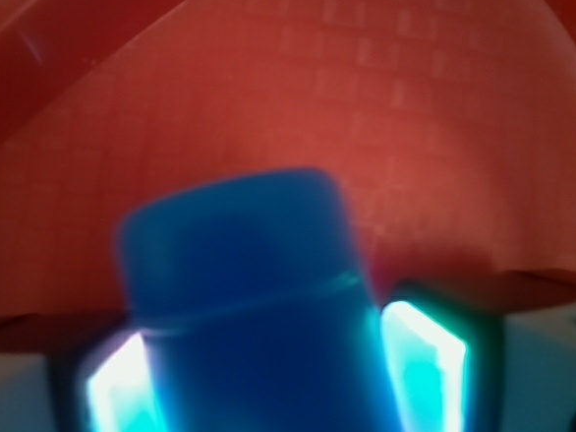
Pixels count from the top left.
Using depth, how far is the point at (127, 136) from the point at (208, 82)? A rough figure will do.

approx 21 millimetres

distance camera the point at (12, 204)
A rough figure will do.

About 65 millimetres.

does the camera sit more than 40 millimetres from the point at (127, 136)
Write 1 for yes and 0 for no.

1

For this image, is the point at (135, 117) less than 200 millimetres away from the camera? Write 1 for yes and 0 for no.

1

